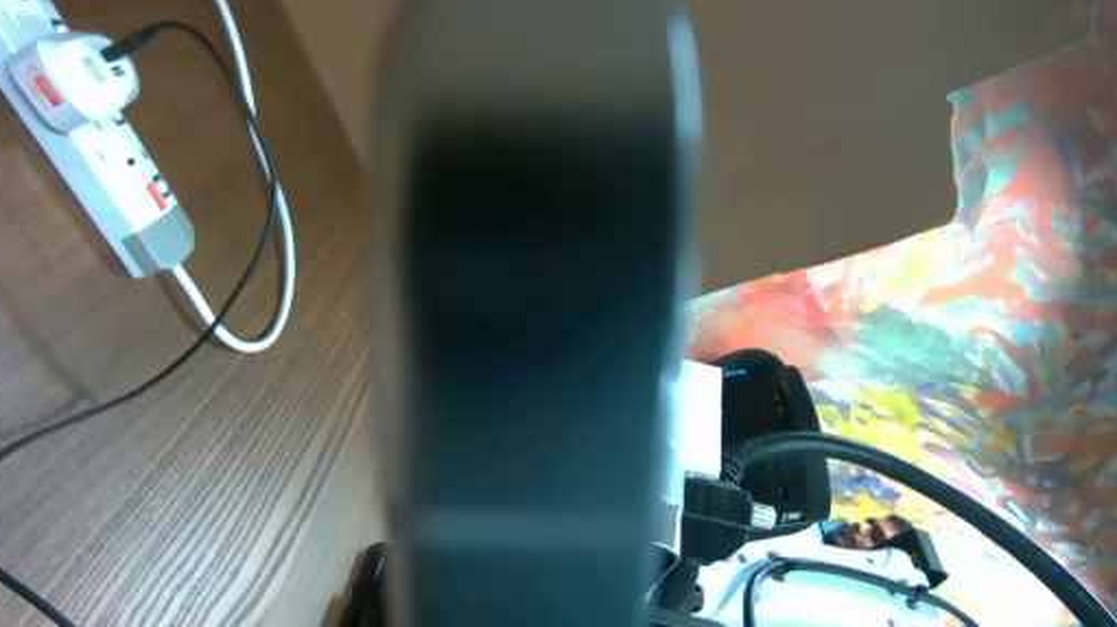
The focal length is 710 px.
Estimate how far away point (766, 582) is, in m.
0.35
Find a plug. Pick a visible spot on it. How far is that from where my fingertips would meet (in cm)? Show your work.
Where the fingertips would meet: pixel (520, 608), depth ≈ 9.5 cm
Plug: pixel (77, 86), depth ≈ 40.4 cm
Ahead = object depth − fingertip depth = 40.4 − 9.5 = 30.9 cm
Right of the fingertips ≈ -25.8 cm
Down from the fingertips ≈ -19.0 cm
Total distance = √(ahead² + right² + down²) = √(30.9² + (-25.8)² + (-19.0)²) = 44.5 cm
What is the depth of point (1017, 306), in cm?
251.3
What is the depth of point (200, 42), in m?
0.61
